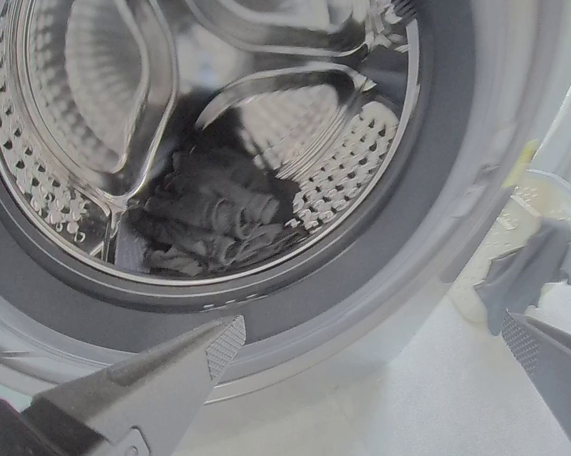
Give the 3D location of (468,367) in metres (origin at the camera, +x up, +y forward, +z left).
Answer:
(-0.332, 0.497, -0.376)

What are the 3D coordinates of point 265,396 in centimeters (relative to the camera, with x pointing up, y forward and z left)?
(-20.0, 31.5, 3.3)

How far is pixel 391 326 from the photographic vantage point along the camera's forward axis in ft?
1.051

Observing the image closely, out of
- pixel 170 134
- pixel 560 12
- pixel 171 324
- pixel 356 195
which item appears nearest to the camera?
pixel 560 12

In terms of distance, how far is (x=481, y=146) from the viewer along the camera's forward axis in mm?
151

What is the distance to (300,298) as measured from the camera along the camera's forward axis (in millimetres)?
243

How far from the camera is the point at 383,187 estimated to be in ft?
0.773

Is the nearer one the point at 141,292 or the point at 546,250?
the point at 141,292

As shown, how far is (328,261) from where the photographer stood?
25.9cm

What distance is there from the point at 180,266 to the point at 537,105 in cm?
33.9

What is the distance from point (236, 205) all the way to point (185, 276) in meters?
0.080

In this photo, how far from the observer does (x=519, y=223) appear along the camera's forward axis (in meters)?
0.412

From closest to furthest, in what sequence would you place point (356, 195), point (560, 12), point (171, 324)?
point (560, 12), point (171, 324), point (356, 195)

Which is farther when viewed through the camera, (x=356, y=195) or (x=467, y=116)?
(x=356, y=195)

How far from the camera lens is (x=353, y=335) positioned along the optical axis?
288 millimetres

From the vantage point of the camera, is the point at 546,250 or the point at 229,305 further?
the point at 546,250

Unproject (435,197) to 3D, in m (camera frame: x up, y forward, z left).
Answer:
(0.021, 0.188, -0.113)

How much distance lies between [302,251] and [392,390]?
1.308 feet

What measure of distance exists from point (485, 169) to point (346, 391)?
46.6cm

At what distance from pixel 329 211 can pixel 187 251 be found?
0.144 m

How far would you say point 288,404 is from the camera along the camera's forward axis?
39.0 cm

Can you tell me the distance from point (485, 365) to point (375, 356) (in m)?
0.337

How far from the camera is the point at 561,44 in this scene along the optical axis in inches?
3.94
